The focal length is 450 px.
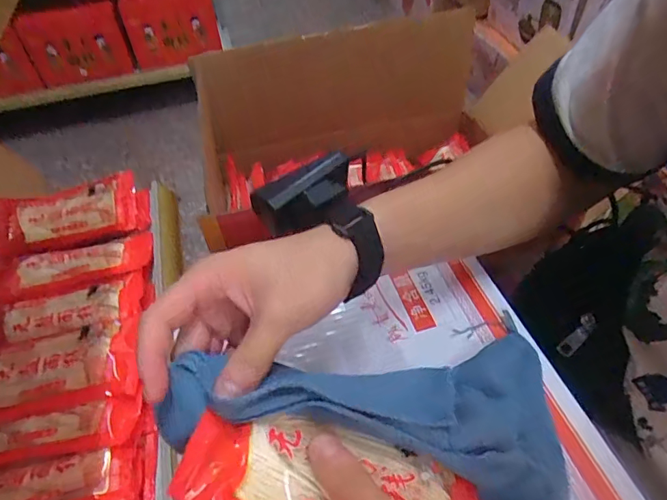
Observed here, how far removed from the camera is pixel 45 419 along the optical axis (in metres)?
0.354

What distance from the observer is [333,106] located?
755 mm

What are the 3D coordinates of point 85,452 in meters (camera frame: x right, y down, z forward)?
(-0.187, 0.153, 0.338)

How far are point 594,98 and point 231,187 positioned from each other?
0.555 metres

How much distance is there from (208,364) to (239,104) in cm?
53.4

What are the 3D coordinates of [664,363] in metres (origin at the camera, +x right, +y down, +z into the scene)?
(0.225, 0.077, 0.316)

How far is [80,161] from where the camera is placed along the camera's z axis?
1459mm

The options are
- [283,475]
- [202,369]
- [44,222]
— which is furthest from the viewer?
[44,222]

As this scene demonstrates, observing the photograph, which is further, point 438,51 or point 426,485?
point 438,51

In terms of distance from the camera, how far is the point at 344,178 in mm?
306

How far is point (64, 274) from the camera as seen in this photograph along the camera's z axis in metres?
0.461

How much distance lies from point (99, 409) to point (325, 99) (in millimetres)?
562

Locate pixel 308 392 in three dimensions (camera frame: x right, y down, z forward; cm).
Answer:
(-1.3, 7.3, 23.1)

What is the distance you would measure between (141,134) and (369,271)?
1376 mm

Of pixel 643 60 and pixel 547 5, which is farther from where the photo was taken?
pixel 547 5

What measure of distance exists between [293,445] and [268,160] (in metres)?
0.578

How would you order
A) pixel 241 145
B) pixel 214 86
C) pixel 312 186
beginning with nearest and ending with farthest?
pixel 312 186
pixel 214 86
pixel 241 145

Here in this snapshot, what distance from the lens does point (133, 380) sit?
37.0 centimetres

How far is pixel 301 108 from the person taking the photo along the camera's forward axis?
0.749m

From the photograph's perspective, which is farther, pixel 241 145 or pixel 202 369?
pixel 241 145

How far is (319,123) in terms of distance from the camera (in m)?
0.760

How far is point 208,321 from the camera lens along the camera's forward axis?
26.9 cm

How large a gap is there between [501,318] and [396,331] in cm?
8.5
